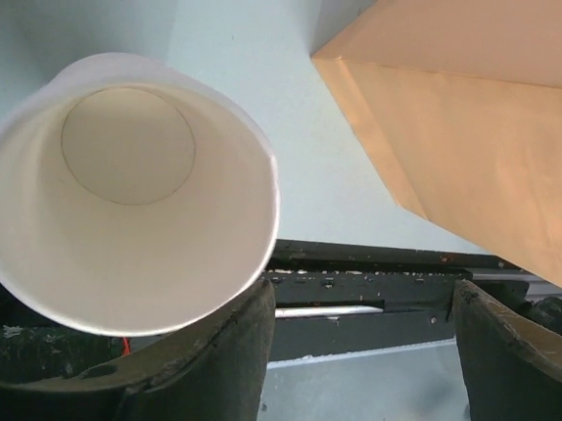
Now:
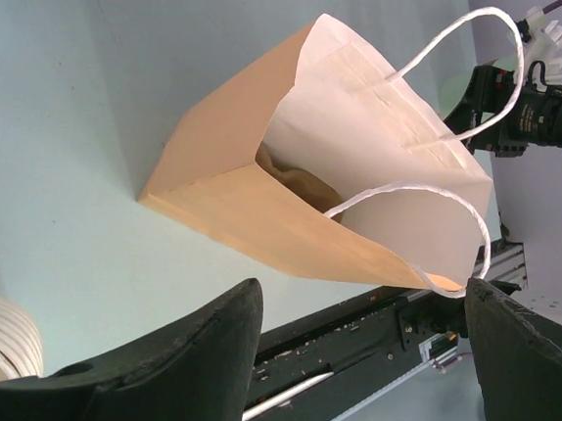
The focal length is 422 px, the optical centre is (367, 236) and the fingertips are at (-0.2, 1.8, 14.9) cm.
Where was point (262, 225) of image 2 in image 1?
[457, 149]
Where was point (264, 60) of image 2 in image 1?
out of view
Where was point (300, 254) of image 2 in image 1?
[458, 193]
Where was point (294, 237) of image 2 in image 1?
[488, 178]
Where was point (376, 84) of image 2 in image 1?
out of view
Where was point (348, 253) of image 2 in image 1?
[534, 220]
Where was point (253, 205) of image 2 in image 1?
[486, 127]
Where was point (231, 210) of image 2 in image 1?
[437, 119]
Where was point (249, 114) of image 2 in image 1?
out of view
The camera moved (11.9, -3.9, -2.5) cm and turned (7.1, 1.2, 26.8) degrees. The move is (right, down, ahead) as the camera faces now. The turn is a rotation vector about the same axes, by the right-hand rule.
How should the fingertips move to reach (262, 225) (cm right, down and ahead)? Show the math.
In image 1: (457, 149)
Lens distortion: small
With the camera's turn undone = (457, 149) rotated by (-7.1, -1.2, -26.8) degrees = (410, 173)
Parallax in x = 410 - 262 = 148 px
Pixels from centre = 410 - 367 = 43 px
Depth = (focal length * move right - pixels from centre * move ahead) / parallax = (422 * 11.9 - 43 * (-2.5)) / 148 = (5021.8 - (-107.5)) / 148 = 5129.3 / 148 = 34.7 cm
Right of the camera = (x - centre x) * depth / focal length = (262 - 367) * 34.7 / 422 = -8.6 cm
Down from the camera = (y - centre y) * depth / focal length = (225 - 236) * 34.7 / 422 = -0.9 cm
Offset = (right, down, depth) - fingertips = (-8.6, -0.9, 34.7) - (-0.2, 1.8, 14.9) = (-8.4, -2.7, 19.8) cm
Would the fingertips close on that exact spot? no
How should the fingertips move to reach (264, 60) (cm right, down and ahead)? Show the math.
In image 1: out of view, so can't triangulate
Estimated depth ~ 29.5 cm
Right of the camera = (x - centre x) * depth / focal length = (264 - 367) * 29.5 / 422 = -7.2 cm
Down from the camera = (y - centre y) * depth / focal length = (60 - 236) * 29.5 / 422 = -12.3 cm
Offset = (right, down, depth) - fingertips = (-7.2, -12.3, 29.5) - (-0.2, 1.8, 14.9) = (-7.0, -14.1, 14.6) cm
Would the fingertips close on that exact spot? no
